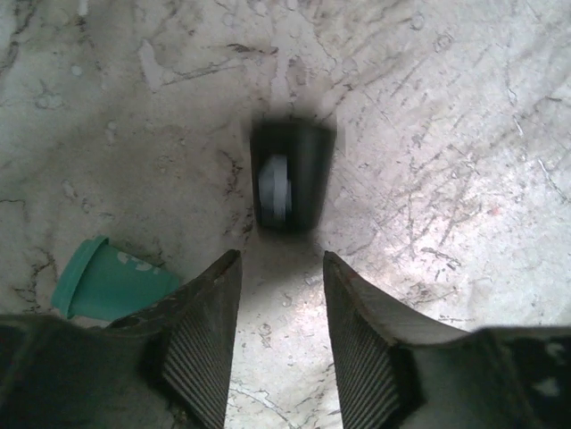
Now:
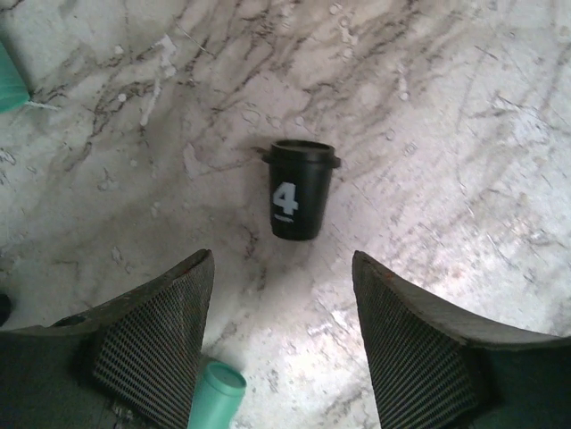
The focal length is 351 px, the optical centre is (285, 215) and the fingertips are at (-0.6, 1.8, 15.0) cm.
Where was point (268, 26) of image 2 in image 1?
out of view
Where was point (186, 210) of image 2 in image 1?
[150, 132]
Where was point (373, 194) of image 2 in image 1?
[390, 106]
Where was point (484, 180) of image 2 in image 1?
[543, 84]
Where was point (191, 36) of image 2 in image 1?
out of view
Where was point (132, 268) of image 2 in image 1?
[90, 207]
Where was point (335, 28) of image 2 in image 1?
out of view
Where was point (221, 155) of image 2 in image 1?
[190, 56]
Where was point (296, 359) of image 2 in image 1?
[292, 312]
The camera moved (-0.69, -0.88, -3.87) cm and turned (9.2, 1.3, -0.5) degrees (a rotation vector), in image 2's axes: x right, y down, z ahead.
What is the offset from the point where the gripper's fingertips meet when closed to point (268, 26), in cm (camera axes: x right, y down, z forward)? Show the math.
Same point in image 1: out of view, so can't triangulate
Depth by eye ≈ 17.4 cm
Right of the camera = (x - centre x) × depth / focal length = (268 - 285) × 17.4 / 351 = -0.8 cm
Down from the camera = (y - centre y) × depth / focal length = (26 - 215) × 17.4 / 351 = -9.4 cm
Offset = (right, down, depth) - fingertips = (-0.8, -9.4, 17.4) - (-0.6, 1.8, 15.0) = (-0.2, -11.2, 2.4) cm
Would the fingertips close on that exact spot? no
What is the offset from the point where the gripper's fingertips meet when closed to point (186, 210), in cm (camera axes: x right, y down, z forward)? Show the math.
Same point in image 1: (150, 132)
Lens distortion: small
With the camera's turn undone = (150, 132) rotated by (-9.2, -1.3, 0.5) degrees = (145, 188)
Shift in x = 145 - 186 = -41 px
Pixels from centre = 145 - 285 = -140 px
Depth = (focal length × move right - pixels from centre × move ahead) / shift = (351 × (-0.69) - (-140) × (-3.87)) / (-41) = (-242.19 - 541.8) / (-41) = -783.99 / (-41) = 19.1 cm
Right of the camera = (x - centre x) × depth / focal length = (186 - 285) × 19.1 / 351 = -5.4 cm
Down from the camera = (y - centre y) × depth / focal length = (210 - 215) × 19.1 / 351 = -0.3 cm
Offset = (right, down, depth) - fingertips = (-5.4, -0.3, 19.1) - (-0.6, 1.8, 15.0) = (-4.8, -2.1, 4.1) cm
Would the fingertips close on that exact spot? no
